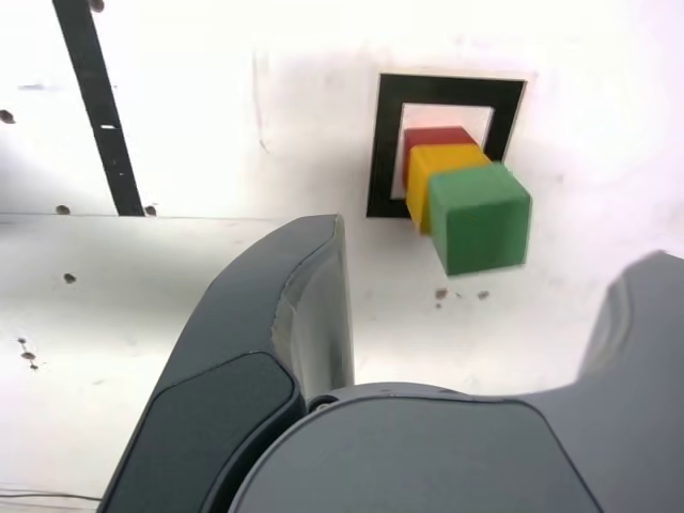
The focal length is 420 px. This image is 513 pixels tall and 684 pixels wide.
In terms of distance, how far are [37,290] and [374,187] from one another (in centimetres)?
29.7

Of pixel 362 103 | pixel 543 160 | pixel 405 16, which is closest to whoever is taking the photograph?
pixel 405 16

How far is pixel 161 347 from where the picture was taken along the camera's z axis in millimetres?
399

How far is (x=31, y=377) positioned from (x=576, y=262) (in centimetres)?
53.2

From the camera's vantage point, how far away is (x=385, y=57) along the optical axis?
259 mm

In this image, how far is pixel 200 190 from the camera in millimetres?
306

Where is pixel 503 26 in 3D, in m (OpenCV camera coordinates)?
(0.101, -0.141, 0.252)

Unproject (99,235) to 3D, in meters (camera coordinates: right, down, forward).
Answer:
(-0.187, -0.017, 0.324)

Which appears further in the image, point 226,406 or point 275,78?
point 275,78

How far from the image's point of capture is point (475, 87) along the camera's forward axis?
27.2 cm

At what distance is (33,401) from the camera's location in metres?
0.437

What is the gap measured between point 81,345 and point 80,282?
80 mm

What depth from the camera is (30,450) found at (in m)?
0.487

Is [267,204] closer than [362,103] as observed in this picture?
No

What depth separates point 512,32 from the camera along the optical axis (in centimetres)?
25.5

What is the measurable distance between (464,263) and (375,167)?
4.56 inches

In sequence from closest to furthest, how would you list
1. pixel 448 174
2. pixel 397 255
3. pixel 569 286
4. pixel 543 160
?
pixel 448 174 < pixel 543 160 < pixel 397 255 < pixel 569 286

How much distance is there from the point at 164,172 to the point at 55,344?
223 mm

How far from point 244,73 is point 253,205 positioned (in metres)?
0.094

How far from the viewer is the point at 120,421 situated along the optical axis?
1.520 ft

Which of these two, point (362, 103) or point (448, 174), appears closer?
point (448, 174)

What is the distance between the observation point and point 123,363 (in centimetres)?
41.0

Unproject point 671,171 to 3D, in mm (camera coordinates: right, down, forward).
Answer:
(253, -65, 313)
